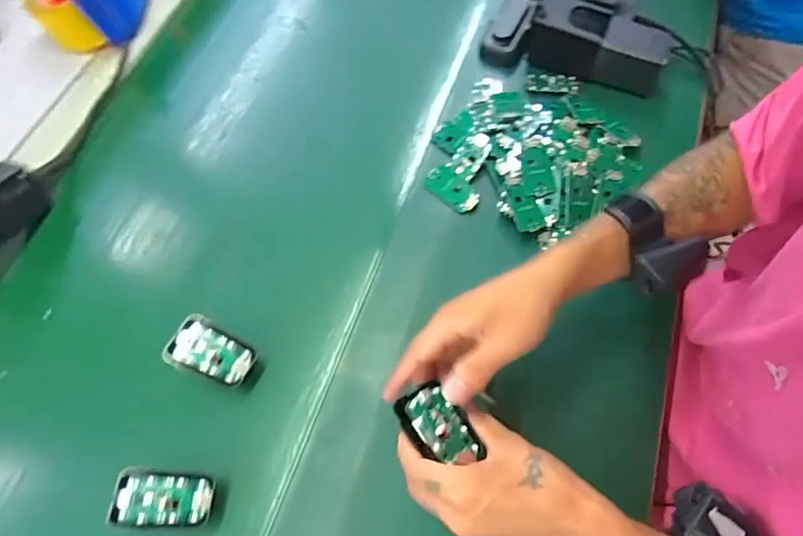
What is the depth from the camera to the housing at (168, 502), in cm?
37.7
